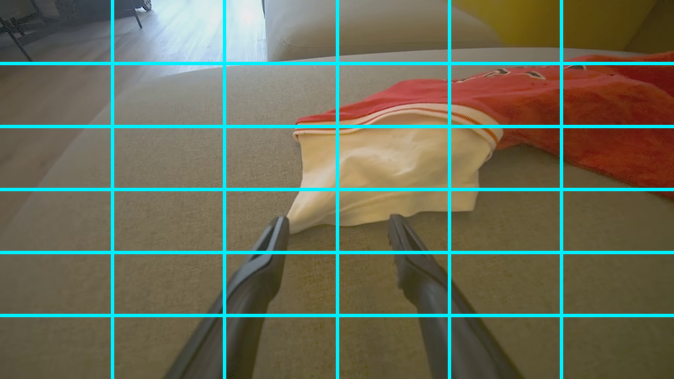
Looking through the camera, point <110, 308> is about 13.4 cm away.
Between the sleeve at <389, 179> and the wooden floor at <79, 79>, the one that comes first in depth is the sleeve.
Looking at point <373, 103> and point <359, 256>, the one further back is point <373, 103>.
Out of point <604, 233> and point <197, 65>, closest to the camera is point <604, 233>.
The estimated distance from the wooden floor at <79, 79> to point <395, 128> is 176.0 cm.
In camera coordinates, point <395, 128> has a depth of 18.1 cm.
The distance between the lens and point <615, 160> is 19.0 cm.
